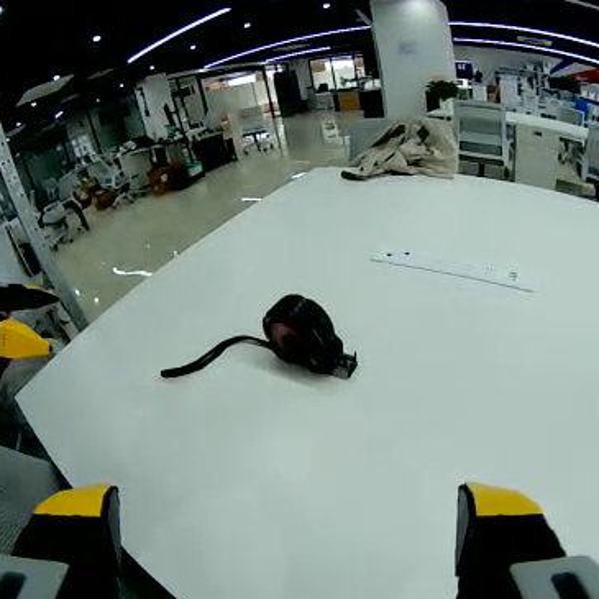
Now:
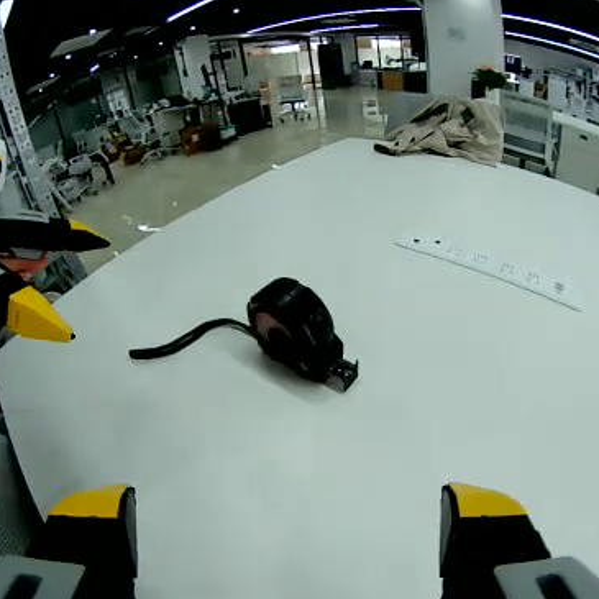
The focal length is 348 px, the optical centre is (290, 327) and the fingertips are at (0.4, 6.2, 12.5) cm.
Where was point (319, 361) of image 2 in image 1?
[325, 356]
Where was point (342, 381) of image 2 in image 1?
[345, 370]
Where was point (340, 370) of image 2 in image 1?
[343, 361]
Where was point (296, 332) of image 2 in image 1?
[306, 335]
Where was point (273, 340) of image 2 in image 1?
[287, 345]
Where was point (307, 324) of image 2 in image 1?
[315, 327]
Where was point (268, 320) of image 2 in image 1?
[282, 329]
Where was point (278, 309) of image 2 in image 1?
[289, 319]
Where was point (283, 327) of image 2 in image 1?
[295, 333]
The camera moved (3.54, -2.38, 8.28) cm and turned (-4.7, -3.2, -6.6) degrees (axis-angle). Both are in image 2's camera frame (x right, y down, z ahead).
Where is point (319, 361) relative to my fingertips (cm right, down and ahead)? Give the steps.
In image 1: (325, 356)
Lens distortion: small
With the camera's turn undone = (325, 356) rotated by (4.7, 3.2, 6.6) degrees = (343, 333)
Shift in y = 333 - 361 = -28 px
Pixels from centre = 333 - 327 = 6 px
Depth = (focal length * move down - pixels from centre * move ahead) / shift = (348 * (-2.38) - 6 * 8.28) / (-28) = (-828.24 - 49.68) / (-28) = -877.92 / (-28) = 31.4 cm
Right of the camera = (x - centre x) * depth / focal length = (319 - 290) * 31.4 / 348 = 2.6 cm
Down from the camera = (y - centre y) * depth / focal length = (361 - 327) * 31.4 / 348 = 3.1 cm
Offset = (right, down, depth) - fingertips = (2.6, 3.1, 31.4) - (0.4, 6.2, 12.5) = (2.2, -3.1, 18.9) cm
Between the fingers? no
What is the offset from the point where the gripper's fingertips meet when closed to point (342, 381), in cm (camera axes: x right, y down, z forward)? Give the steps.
In image 1: (345, 370)
Lens distortion: small
With the camera's turn undone = (345, 370) rotated by (4.7, 3.2, 6.6) degrees = (361, 349)
Shift in y = 349 - 381 = -32 px
Pixels from centre = 349 - 327 = 22 px
Depth = (focal length * move down - pixels from centre * move ahead) / shift = (348 * (-2.38) - 22 * 8.28) / (-32) = (-828.24 - 182.16) / (-32) = -1010.4 / (-32) = 31.6 cm
Right of the camera = (x - centre x) * depth / focal length = (342 - 290) * 31.6 / 348 = 4.7 cm
Down from the camera = (y - centre y) * depth / focal length = (381 - 327) * 31.6 / 348 = 4.9 cm
Offset = (right, down, depth) - fingertips = (4.7, 4.9, 31.6) - (0.4, 6.2, 12.5) = (4.3, -1.3, 19.1) cm
Between the fingers? no
